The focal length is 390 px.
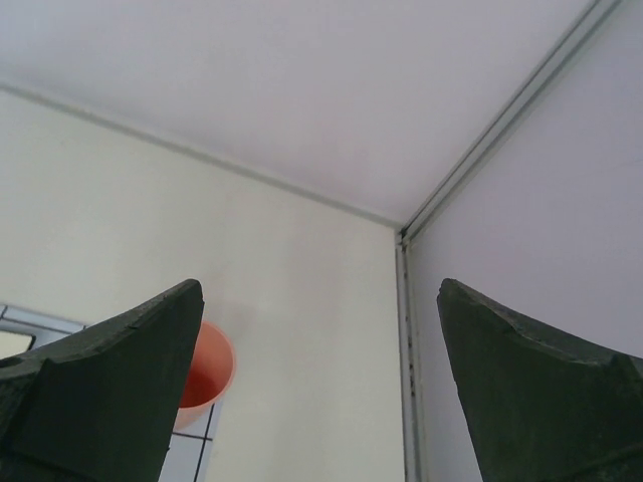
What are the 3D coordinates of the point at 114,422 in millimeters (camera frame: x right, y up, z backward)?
(-46, -40, -85)

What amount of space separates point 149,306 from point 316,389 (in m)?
0.452

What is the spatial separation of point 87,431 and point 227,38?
0.595 m

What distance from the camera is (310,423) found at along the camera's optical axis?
1.617 ft

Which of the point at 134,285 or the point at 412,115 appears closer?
the point at 134,285

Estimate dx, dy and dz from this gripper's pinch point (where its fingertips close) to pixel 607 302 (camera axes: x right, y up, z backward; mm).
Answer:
(284, -45, -238)

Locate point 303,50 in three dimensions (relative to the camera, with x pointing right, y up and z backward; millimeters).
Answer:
(-30, 276, -567)

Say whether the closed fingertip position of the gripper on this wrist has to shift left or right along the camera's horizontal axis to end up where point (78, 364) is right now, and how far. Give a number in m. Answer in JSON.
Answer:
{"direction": "left", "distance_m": 0.044}

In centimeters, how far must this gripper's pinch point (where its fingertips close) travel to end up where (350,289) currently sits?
50.6

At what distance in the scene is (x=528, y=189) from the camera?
0.537 meters

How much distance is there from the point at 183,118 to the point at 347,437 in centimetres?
55.7

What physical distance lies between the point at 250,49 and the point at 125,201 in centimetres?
29.2

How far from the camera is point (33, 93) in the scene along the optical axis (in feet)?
2.085

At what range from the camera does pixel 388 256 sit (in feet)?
2.407

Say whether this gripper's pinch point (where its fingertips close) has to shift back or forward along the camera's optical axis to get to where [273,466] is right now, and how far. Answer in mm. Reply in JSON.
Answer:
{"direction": "forward", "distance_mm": 297}

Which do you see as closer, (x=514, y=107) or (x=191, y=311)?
(x=191, y=311)

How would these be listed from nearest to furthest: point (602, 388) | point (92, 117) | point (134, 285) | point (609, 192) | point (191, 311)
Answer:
1. point (602, 388)
2. point (191, 311)
3. point (609, 192)
4. point (134, 285)
5. point (92, 117)

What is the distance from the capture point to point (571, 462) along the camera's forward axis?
7.3 centimetres

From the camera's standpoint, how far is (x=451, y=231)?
68.1cm

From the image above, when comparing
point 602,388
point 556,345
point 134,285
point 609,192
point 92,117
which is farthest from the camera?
point 92,117

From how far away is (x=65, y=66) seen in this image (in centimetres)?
61.0

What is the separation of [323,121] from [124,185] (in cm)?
33.0

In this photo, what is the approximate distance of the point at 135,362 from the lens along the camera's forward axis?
9.4 cm

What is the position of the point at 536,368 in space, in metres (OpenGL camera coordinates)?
(0.044, -0.027, -0.082)

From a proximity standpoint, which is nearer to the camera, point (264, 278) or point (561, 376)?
point (561, 376)

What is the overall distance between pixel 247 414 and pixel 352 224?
1.300 feet

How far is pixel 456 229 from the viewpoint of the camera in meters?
0.669
